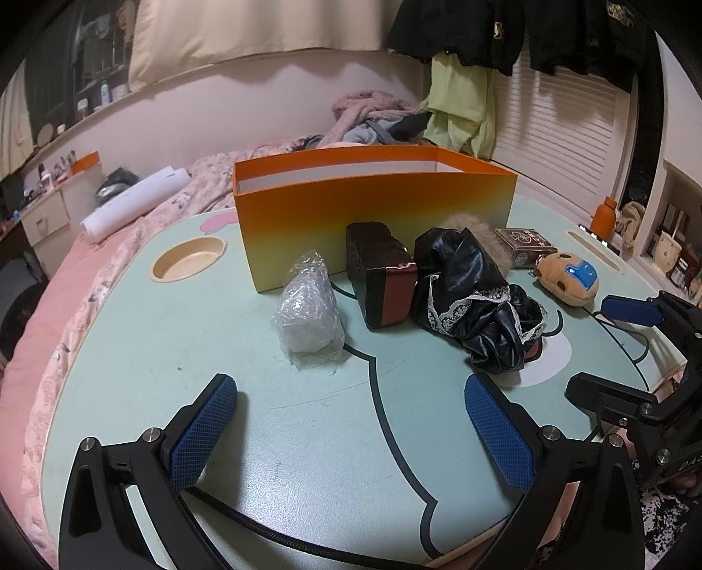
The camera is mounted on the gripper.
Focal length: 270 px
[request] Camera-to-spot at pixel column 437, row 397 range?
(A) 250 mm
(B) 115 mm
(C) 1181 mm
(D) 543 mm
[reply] B
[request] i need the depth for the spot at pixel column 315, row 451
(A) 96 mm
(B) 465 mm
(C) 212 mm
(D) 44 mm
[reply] A
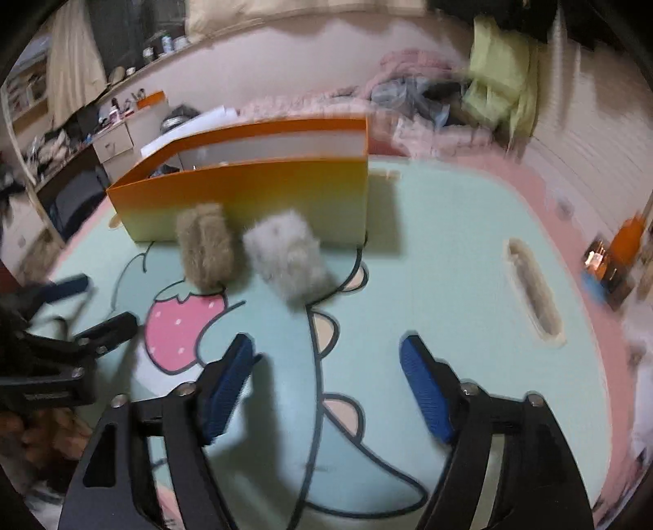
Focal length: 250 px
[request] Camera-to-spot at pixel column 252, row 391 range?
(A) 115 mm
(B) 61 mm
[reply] A
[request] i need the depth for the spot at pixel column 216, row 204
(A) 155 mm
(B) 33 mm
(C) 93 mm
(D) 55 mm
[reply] A
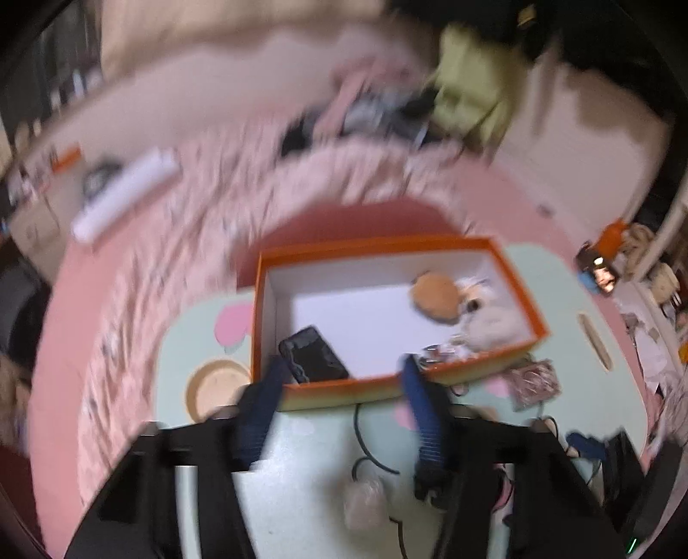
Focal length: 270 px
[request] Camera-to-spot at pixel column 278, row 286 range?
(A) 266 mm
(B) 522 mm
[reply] A
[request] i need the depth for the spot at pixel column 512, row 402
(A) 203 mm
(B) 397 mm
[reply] A
